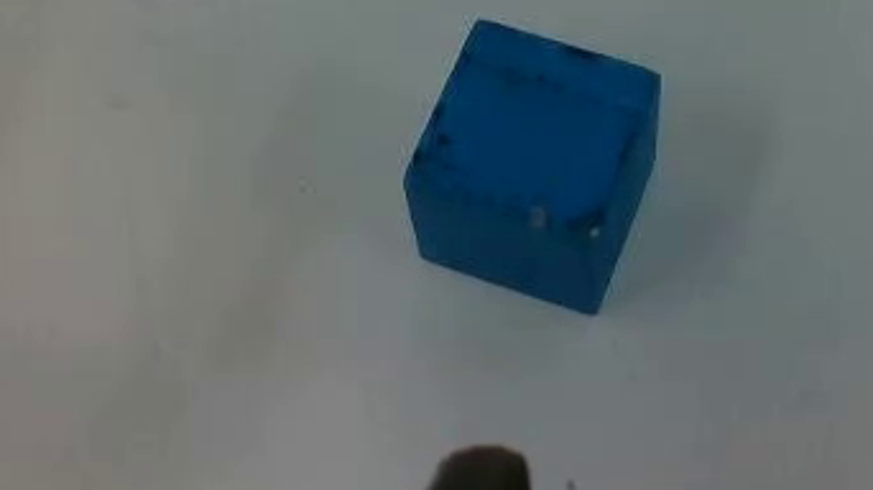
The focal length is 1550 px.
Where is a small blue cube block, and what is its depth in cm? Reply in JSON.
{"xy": [532, 164], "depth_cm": 37.3}
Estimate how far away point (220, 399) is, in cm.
39.7
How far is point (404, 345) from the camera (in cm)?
40.4
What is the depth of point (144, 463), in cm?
38.9
